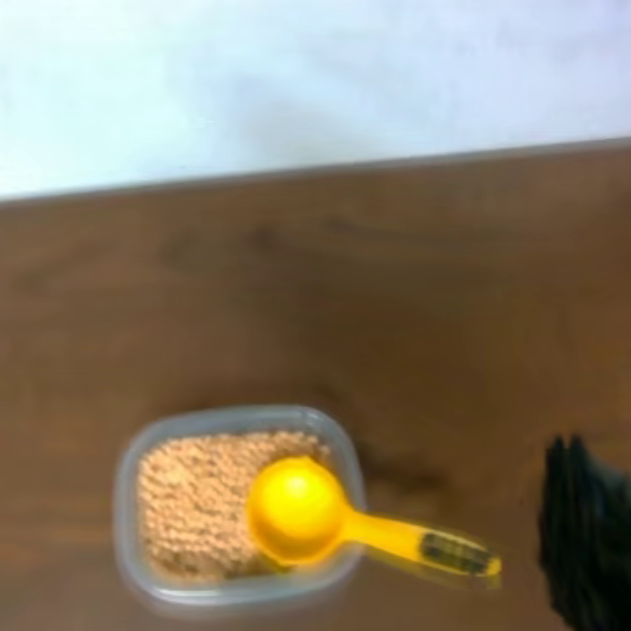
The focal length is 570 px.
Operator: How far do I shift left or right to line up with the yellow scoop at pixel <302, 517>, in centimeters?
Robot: 4.2 centimeters to the right.
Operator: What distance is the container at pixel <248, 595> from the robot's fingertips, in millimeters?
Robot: Around 282 millimeters.
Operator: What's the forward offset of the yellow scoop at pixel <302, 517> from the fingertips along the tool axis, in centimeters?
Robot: Around 21.4 centimeters.
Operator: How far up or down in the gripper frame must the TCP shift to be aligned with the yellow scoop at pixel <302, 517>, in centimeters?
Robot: 20.9 centimeters down.
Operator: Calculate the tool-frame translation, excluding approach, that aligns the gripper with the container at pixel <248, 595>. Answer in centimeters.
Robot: 0.6 centimeters to the right / 22.6 centimeters down.
